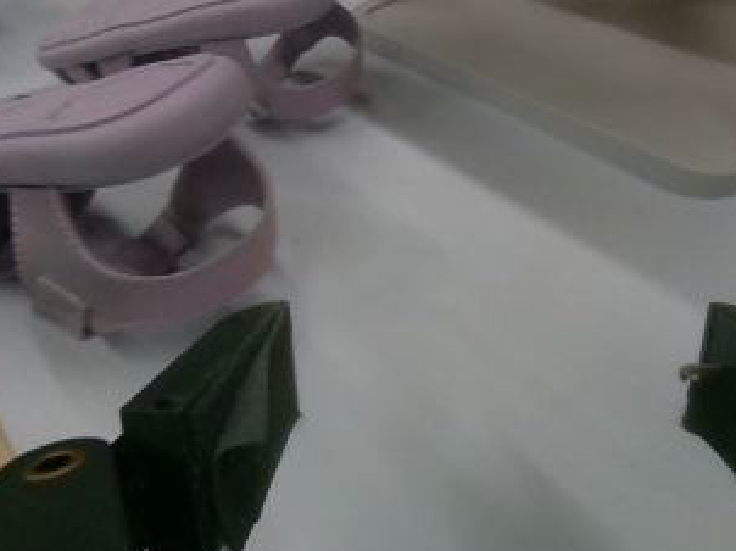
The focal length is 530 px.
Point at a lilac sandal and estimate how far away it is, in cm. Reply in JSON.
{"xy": [52, 142], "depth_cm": 12.5}
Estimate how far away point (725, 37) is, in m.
0.286
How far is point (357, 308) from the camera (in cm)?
18.2
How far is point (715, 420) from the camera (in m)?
0.090
